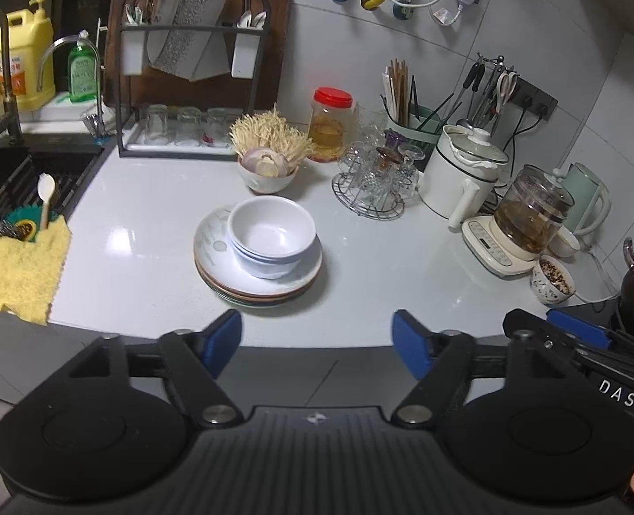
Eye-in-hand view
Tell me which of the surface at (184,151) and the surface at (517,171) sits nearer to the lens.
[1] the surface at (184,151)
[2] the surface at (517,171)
1
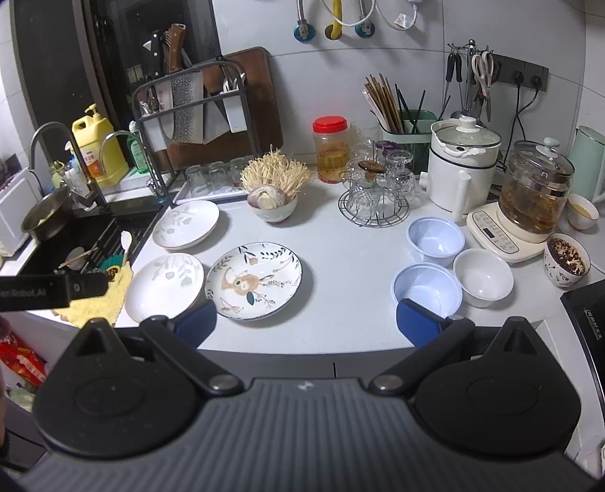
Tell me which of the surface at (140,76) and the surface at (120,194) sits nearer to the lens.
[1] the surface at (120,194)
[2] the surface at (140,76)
2
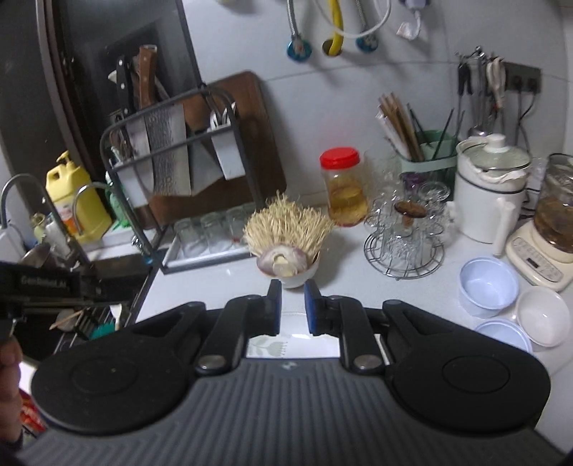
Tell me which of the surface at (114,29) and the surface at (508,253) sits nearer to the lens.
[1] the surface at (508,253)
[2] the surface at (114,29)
1
